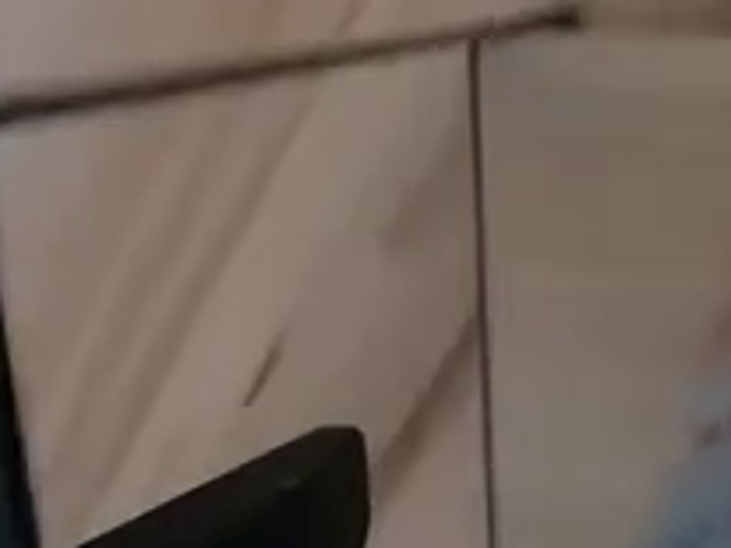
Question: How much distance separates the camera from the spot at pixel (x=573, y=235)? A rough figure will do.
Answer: 0.22 m

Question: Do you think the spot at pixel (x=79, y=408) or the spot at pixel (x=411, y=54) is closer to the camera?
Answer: The spot at pixel (x=411, y=54)

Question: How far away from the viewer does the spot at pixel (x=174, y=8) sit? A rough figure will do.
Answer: 0.29 m

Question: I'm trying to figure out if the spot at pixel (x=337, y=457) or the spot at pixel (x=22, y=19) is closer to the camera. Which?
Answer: The spot at pixel (x=337, y=457)

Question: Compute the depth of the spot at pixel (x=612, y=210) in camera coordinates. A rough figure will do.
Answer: 0.22 m

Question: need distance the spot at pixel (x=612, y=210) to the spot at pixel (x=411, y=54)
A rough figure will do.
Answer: 0.08 m

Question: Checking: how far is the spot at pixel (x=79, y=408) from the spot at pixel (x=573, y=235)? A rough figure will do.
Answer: 0.17 m

